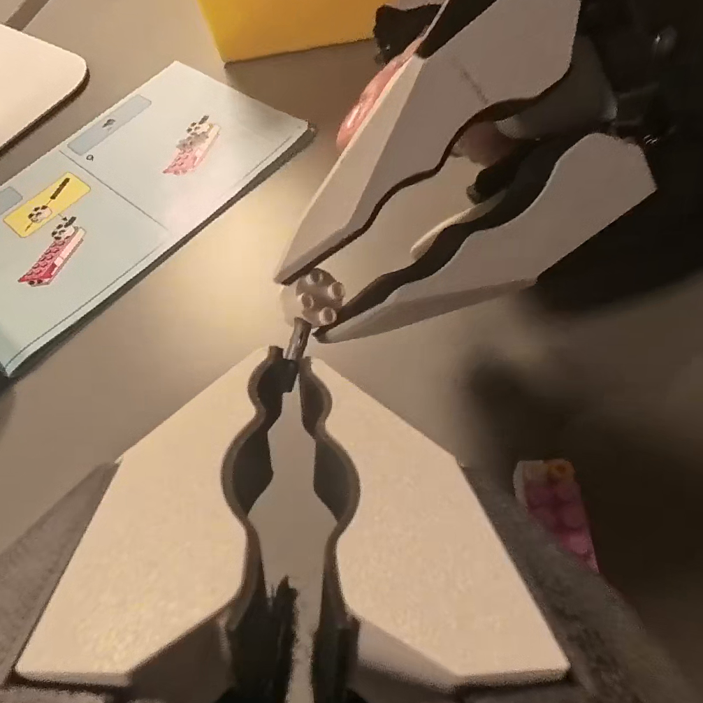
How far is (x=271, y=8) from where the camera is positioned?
33.2 centimetres

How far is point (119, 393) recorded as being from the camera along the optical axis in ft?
0.759

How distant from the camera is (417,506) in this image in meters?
0.086

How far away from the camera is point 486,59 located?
15.4 centimetres

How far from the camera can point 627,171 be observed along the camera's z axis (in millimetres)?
170

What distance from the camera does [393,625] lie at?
67mm

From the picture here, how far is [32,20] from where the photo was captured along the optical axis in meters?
0.424

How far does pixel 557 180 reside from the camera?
165 millimetres
